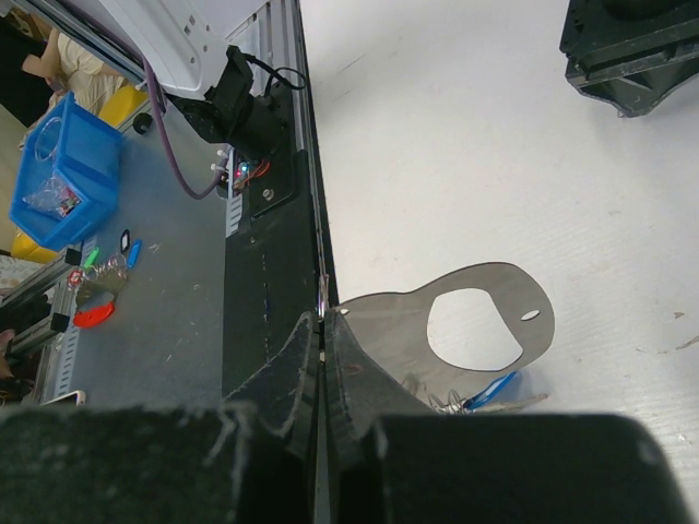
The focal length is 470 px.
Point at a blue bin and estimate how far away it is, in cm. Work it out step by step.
Pixel: (73, 142)
Endpoints: (24, 230), (109, 125)
Size in pixels = √((109 - 24)² + (230 - 125)²) = 135 px
Physical size ≈ 24.1 cm
Distance = focal length × physical size / size in pixels = 470 × 24.1 / 135 = 83.9 cm
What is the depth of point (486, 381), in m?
0.323
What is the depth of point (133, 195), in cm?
78.0
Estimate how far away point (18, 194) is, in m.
0.818
